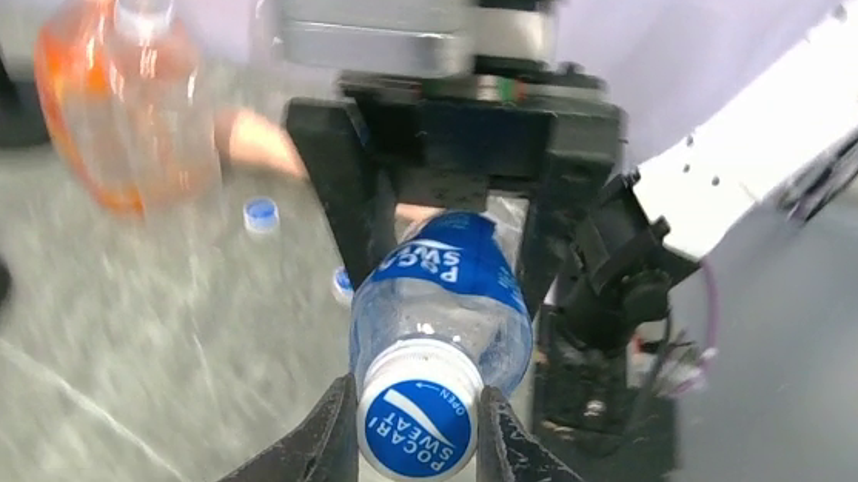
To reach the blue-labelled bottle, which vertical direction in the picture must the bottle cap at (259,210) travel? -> down
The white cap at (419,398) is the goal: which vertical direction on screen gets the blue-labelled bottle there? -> down
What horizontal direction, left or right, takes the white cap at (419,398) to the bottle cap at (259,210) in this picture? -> left
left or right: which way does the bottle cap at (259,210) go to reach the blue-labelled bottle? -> right
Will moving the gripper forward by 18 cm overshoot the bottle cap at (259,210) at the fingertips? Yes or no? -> No.
